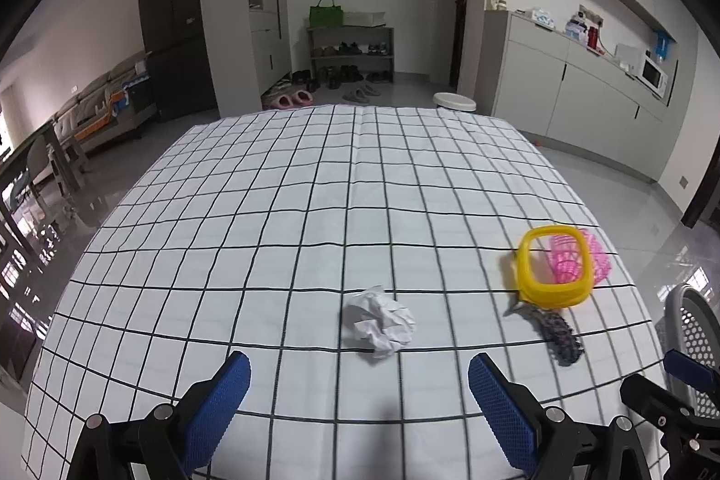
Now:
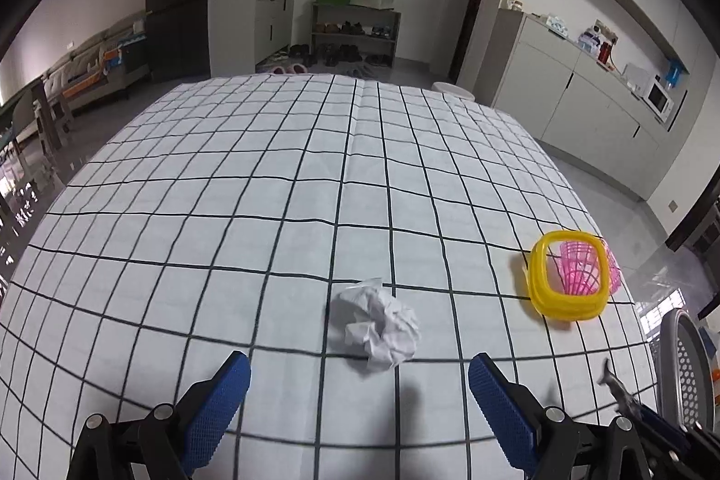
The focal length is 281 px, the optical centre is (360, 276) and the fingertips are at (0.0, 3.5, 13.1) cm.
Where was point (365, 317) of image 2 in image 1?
[369, 317]
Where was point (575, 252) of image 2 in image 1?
[561, 244]
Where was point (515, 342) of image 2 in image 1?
[506, 330]
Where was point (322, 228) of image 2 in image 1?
[333, 250]
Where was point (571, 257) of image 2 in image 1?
[558, 249]
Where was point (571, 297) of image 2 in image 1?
[559, 285]
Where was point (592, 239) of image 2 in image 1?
[574, 230]
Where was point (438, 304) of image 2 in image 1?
[433, 303]
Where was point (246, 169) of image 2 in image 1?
[265, 204]
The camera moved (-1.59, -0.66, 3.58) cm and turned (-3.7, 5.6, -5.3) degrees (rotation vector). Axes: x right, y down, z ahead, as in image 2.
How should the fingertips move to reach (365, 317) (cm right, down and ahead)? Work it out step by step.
Match in image 1: (369, 317)
Lens distortion: small
With the camera's turn undone = (369, 317) rotated by (3.7, -5.6, 5.3) degrees = (339, 298)
Disparity in x = 339 - 365 = -26 px
Pixels from centre = 339 - 360 = -21 px
Depth = (focal length × move right - pixels from centre × move ahead) / disparity = (281 × (-1.59) - (-21) × 3.58) / (-26) = (-446.79 - (-75.18)) / (-26) = -371.61 / (-26) = 14.3 cm
Right of the camera = (x - centre x) × depth / focal length = (365 - 360) × 14.3 / 281 = 0.3 cm
Down from the camera = (y - centre y) × depth / focal length = (317 - 276) × 14.3 / 281 = 2.1 cm
Offset = (right, down, depth) - fingertips = (0.3, 2.1, 14.3) - (0.0, 3.5, 13.1) = (0.3, -1.4, 1.2) cm
Between the fingers? no
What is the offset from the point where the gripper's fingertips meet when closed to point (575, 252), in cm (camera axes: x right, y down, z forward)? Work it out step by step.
Match in image 1: (561, 244)
Lens distortion: too large to triangulate
Depth by eye ≈ 18.4 cm
Right of the camera ≈ 18.0 cm
Down from the camera ≈ -2.0 cm
Offset = (right, down, depth) - fingertips = (18.0, -2.0, 18.4) - (0.0, 3.5, 13.1) = (18.0, -5.5, 5.3) cm
Between the fingers? no
